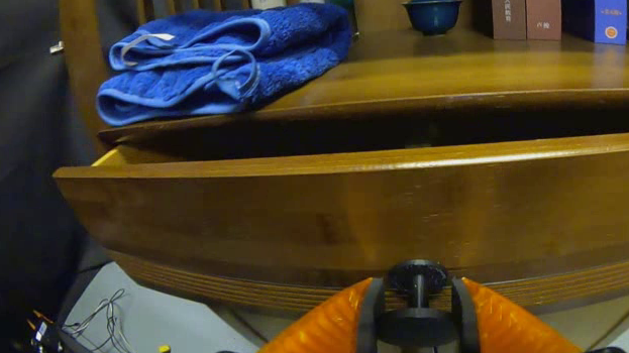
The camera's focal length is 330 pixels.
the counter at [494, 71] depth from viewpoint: 0.17 m
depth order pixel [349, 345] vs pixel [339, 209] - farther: pixel [339, 209]
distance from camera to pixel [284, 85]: 0.20 m
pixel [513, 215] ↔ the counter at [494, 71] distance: 0.12 m
